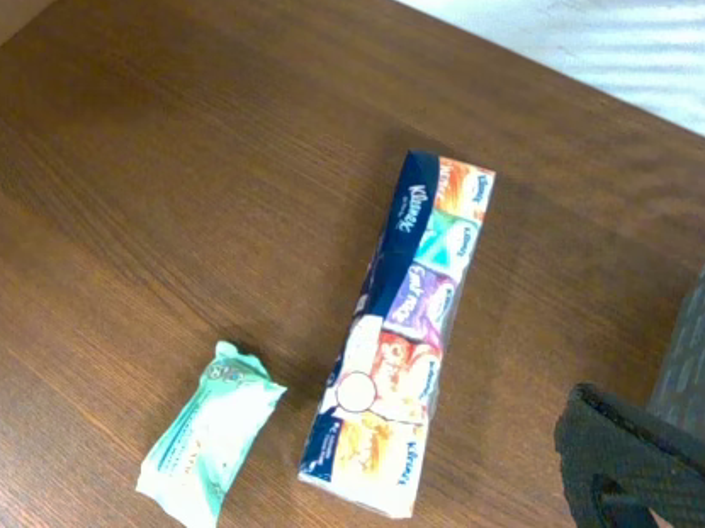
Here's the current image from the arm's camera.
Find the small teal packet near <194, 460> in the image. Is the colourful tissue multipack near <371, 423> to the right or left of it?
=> Right.
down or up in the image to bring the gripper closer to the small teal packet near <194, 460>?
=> Down.
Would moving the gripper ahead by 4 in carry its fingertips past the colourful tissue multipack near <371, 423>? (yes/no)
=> No.
